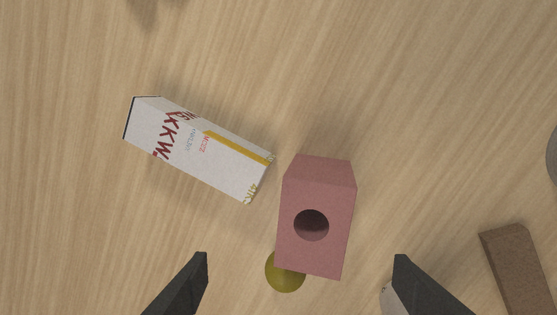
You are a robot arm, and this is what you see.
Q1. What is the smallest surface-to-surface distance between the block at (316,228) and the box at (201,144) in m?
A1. Roughly 0.018 metres

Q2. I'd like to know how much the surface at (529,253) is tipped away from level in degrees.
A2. Roughly 0 degrees

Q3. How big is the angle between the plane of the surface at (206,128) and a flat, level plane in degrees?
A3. Roughly 90 degrees

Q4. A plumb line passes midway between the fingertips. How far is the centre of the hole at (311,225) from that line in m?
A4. Roughly 0.003 metres

